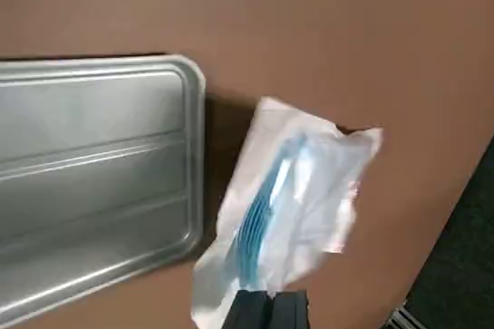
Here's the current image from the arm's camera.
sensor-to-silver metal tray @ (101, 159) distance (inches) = 7.1
